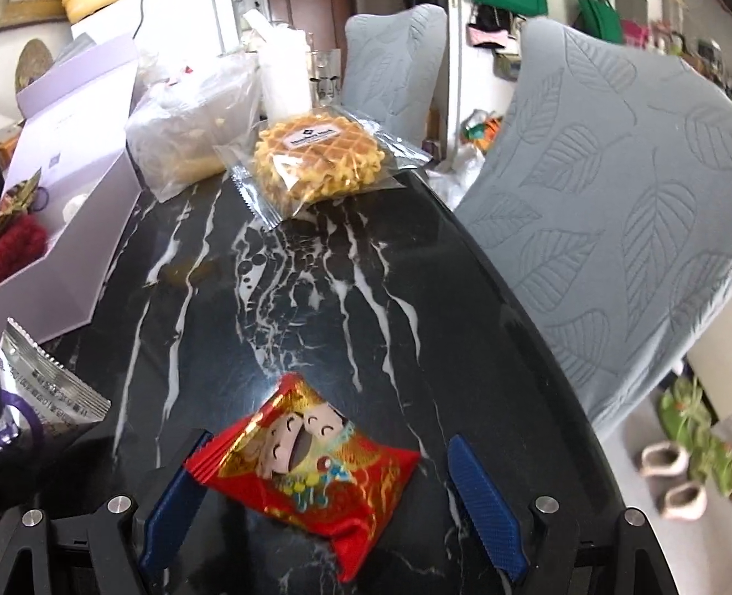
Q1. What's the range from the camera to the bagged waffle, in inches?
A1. 8.1 inches

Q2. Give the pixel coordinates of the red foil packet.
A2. (307,465)

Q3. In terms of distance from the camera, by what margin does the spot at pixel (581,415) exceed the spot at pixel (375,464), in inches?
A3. 1.5 inches

